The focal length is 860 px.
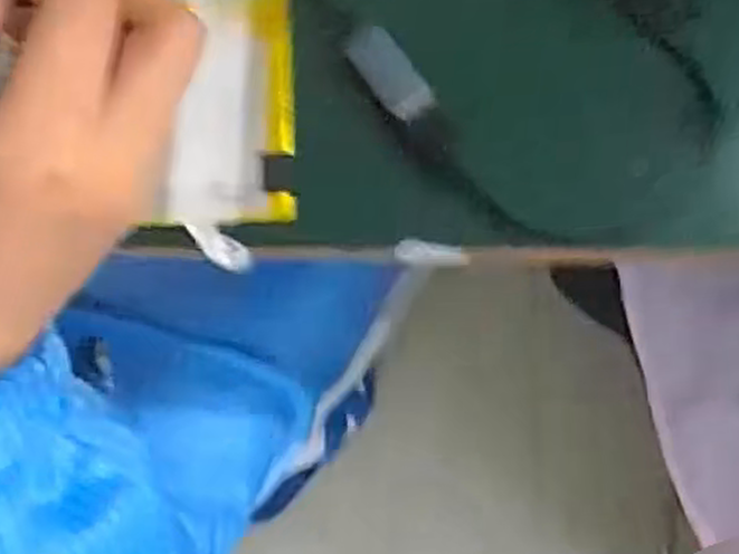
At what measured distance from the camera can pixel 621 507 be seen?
1.01m

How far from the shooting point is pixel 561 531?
3.382ft

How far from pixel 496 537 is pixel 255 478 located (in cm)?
65.6

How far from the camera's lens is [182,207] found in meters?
0.25

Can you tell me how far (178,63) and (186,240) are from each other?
6.0cm

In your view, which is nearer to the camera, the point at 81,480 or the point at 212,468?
the point at 81,480

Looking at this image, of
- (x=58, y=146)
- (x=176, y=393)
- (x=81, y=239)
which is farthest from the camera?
(x=176, y=393)

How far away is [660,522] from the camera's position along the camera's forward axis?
991 mm

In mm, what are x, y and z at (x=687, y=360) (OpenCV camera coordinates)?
(203, 53, 551)

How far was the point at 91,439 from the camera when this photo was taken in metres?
0.25

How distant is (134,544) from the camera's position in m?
0.25

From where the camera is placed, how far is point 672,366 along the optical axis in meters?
0.57

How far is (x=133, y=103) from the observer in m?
0.20

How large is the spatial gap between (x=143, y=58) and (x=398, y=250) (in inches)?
3.61

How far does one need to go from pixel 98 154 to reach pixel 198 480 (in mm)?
271

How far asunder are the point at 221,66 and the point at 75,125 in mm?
81

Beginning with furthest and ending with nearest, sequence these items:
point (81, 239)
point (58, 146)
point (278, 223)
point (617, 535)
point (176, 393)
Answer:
point (617, 535), point (176, 393), point (278, 223), point (81, 239), point (58, 146)

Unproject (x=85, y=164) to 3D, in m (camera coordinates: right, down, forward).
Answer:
(-0.067, -0.027, 0.203)

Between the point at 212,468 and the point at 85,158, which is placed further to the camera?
the point at 212,468

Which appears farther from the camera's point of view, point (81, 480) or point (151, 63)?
point (81, 480)

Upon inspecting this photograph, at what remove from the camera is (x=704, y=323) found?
1.726ft

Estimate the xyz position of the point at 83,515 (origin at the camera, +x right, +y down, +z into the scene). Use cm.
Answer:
(-7.7, 6.4, 24.0)
